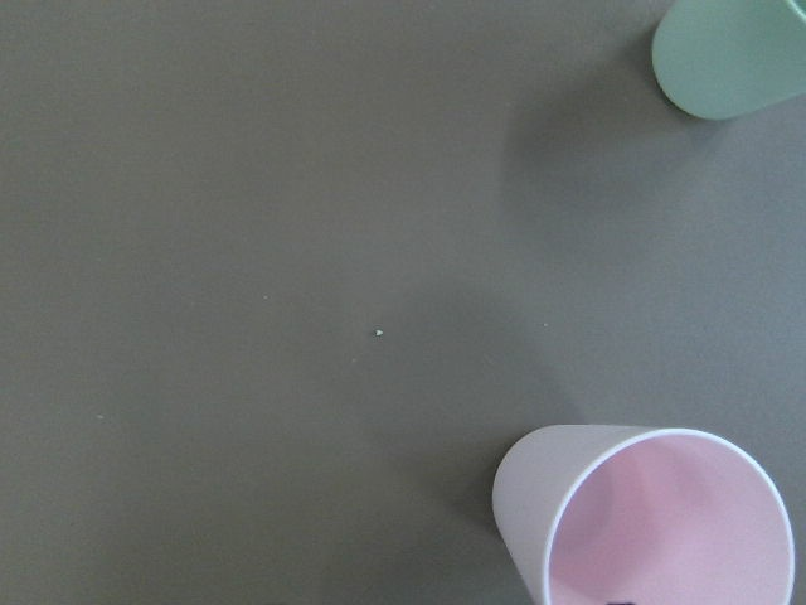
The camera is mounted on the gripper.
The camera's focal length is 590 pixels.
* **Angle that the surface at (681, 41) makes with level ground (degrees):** 86
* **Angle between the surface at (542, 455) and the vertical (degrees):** 3
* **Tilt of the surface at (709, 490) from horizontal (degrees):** 75
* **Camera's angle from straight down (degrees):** 9
